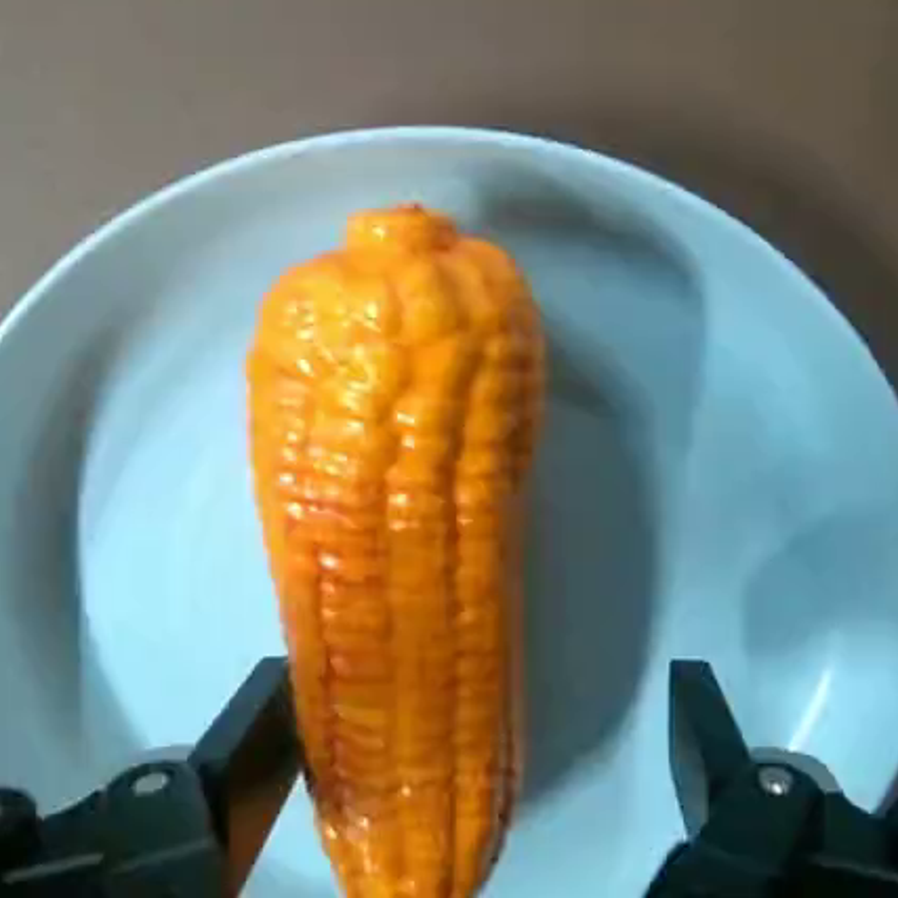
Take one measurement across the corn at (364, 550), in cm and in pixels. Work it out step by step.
Physical size ≈ 3.7 cm
Opposite edges: (266, 550), (514, 550)
Size in the image = 514 - 266 = 248 px
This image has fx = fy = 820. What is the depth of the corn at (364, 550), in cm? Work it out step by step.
Depth = focal length * physical size / size in the image = 820 * 3.7 / 248 = 12.2 cm
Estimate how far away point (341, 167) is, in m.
0.132
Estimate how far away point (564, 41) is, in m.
0.141
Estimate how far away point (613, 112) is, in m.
0.144
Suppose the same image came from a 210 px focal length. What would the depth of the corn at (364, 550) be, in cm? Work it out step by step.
Depth = focal length * physical size / size in the image = 210 * 3.7 / 248 = 3.1 cm
